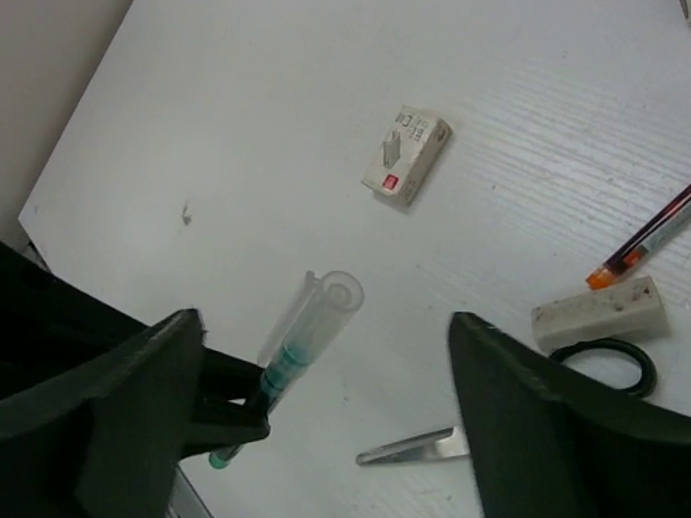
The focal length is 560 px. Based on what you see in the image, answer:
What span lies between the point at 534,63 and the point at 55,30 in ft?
1.71

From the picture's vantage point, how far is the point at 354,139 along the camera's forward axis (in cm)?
37.0

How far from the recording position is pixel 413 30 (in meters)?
0.37

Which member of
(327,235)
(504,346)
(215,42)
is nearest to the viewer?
(504,346)

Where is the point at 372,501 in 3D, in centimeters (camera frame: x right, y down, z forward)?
(1.5, 13.0, 29.9)

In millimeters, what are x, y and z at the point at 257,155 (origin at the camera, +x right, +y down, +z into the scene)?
(-67, -80, 421)

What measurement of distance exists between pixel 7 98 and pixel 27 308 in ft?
1.81

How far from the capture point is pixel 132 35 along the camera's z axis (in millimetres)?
587

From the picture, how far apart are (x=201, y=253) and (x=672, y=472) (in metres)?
0.40

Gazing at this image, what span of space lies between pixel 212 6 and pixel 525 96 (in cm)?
33.8

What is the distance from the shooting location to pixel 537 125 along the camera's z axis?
30.0 centimetres

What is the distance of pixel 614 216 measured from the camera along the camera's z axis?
267 mm

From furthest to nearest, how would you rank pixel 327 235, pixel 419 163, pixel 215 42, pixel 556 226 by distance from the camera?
pixel 215 42, pixel 327 235, pixel 419 163, pixel 556 226

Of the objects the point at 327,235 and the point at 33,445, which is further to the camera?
the point at 327,235

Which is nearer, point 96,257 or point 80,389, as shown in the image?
point 80,389

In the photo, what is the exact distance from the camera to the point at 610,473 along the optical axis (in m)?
0.07

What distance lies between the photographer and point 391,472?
29.7cm

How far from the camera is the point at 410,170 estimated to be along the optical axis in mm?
321

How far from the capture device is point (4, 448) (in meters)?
0.06

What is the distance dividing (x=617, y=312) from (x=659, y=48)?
5.40 inches

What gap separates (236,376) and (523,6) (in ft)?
0.90

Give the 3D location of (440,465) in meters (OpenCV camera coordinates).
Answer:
(0.048, 0.104, 0.283)

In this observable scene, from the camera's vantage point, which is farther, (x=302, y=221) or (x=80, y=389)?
(x=302, y=221)
